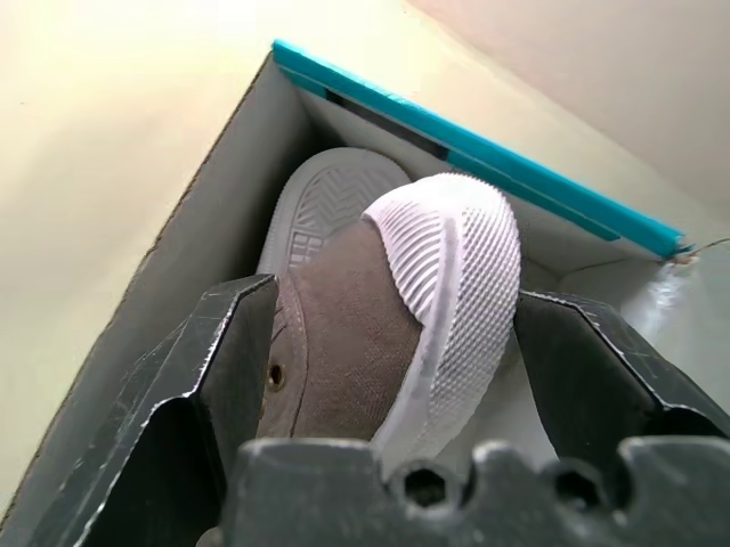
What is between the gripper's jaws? A brown shoe with a white rubber toe
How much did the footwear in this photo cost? Can't tell from the photo
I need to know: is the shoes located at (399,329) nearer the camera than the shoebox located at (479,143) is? yes
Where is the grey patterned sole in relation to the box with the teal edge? The grey patterned sole is inside the box.
